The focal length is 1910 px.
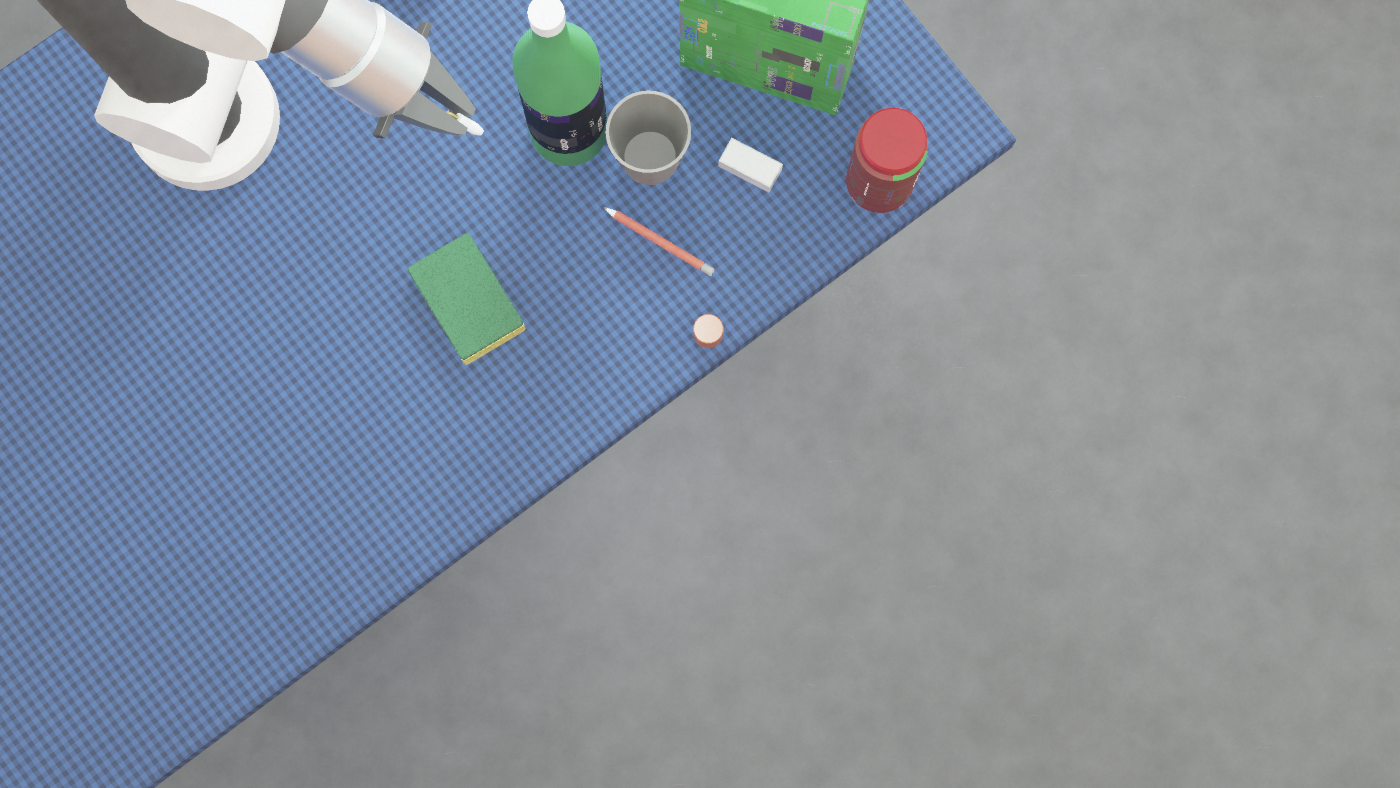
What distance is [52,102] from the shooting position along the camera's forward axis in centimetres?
185.6

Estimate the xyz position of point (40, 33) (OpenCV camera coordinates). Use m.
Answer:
(-0.949, -0.519, 2.747)

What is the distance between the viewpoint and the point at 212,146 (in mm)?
1724

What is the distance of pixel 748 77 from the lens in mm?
1835

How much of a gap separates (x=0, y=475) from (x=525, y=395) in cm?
49.7

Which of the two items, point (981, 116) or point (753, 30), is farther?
point (981, 116)

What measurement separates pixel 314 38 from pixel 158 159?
432mm

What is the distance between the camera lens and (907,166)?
5.613ft

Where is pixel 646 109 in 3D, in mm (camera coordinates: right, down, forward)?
(-51, -269, 1806)

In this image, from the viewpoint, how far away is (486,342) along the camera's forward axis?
178.6cm

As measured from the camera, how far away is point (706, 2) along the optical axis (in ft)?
5.53

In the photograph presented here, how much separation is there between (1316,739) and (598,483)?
3.388 feet

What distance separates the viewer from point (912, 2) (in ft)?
9.06

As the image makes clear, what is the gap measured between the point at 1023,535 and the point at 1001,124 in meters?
0.91

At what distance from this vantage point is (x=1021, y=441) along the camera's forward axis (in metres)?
2.65

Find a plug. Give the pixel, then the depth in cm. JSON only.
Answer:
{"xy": [467, 123], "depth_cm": 158.5}

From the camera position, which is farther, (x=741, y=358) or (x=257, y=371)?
(x=741, y=358)

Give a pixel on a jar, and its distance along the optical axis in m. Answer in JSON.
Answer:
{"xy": [886, 160], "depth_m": 1.712}

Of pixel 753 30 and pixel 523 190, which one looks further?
pixel 523 190
